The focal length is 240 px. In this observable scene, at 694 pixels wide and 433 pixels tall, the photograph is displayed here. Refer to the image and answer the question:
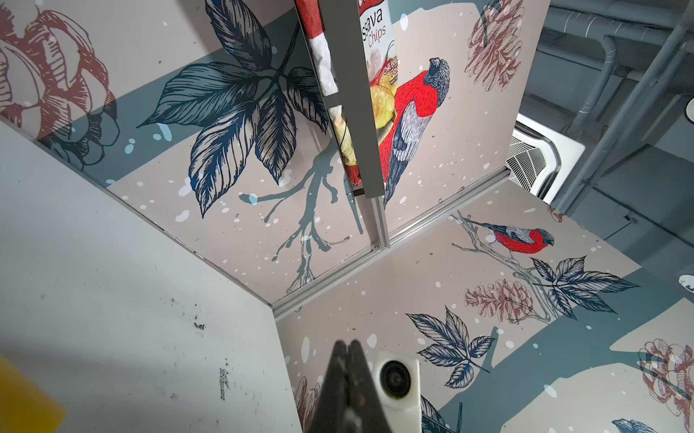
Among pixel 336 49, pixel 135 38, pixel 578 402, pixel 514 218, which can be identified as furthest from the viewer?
pixel 514 218

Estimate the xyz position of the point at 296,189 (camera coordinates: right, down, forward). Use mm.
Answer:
(-115, -46, 568)

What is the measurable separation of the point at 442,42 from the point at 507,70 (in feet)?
0.847

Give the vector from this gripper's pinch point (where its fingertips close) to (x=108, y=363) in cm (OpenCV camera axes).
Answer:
(-24.0, 9.5, 15.3)

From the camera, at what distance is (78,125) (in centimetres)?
32.4

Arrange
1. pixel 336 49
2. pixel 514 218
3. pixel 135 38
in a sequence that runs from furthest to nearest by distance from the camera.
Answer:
pixel 514 218
pixel 135 38
pixel 336 49

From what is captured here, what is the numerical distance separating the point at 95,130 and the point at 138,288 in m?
0.213

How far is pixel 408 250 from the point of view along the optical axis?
0.827m

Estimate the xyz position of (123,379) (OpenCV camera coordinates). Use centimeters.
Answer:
(-23.2, 16.4, 25.3)

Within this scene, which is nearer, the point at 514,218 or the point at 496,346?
the point at 496,346

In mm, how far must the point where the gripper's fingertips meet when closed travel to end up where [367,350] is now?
679

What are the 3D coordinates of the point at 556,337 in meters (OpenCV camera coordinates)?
(0.517, 0.290, 0.594)

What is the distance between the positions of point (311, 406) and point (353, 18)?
78.8 cm

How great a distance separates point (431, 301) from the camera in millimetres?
716

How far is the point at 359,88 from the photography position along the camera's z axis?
0.945ft

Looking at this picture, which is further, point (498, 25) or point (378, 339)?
point (378, 339)

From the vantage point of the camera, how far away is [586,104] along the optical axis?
66.67 inches

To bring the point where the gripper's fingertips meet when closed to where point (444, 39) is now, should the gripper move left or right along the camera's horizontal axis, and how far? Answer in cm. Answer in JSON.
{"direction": "right", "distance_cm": 20.4}

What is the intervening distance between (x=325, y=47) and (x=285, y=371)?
0.678m

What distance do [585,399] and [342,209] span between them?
67.0 cm

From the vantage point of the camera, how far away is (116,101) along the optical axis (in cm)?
33.0

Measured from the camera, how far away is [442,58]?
0.527 metres

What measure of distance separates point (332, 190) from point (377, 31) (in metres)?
0.354

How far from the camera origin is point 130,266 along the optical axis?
33.0cm

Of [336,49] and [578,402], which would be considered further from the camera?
[578,402]

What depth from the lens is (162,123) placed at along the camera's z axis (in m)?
0.370

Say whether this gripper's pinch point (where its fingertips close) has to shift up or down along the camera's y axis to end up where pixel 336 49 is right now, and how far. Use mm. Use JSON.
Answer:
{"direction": "up", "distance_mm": 209}
